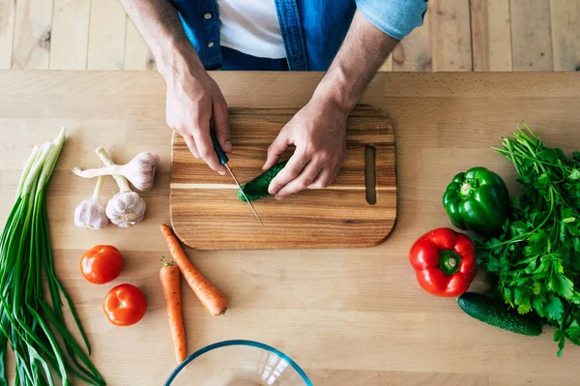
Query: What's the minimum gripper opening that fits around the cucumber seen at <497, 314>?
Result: 36 mm
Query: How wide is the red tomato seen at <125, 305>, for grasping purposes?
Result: 64 mm
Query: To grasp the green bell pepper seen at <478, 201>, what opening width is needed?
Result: 98 mm
